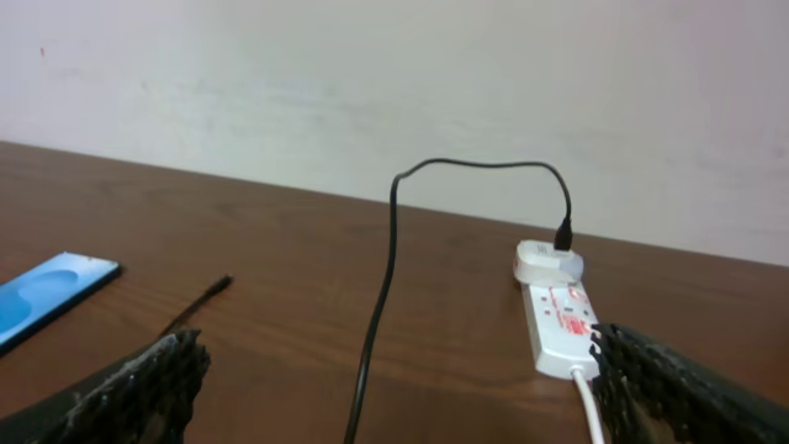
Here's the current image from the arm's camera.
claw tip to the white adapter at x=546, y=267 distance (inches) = 14.1
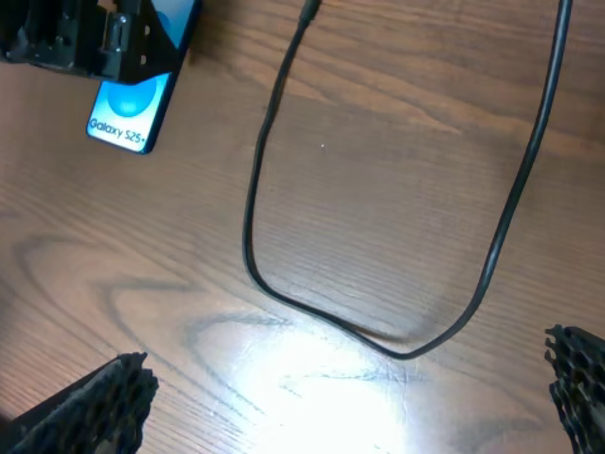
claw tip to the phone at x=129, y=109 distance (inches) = 13.9
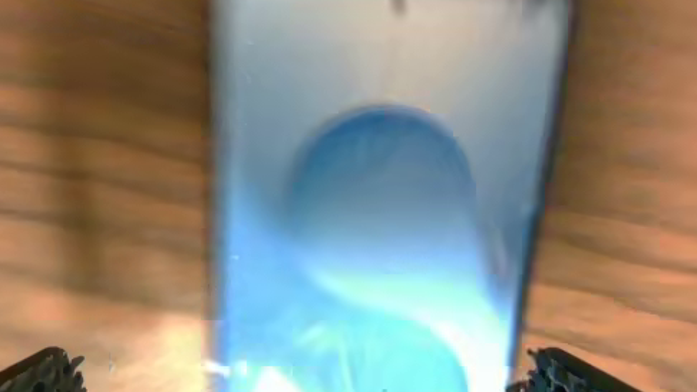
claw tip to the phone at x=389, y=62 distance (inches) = 2.9
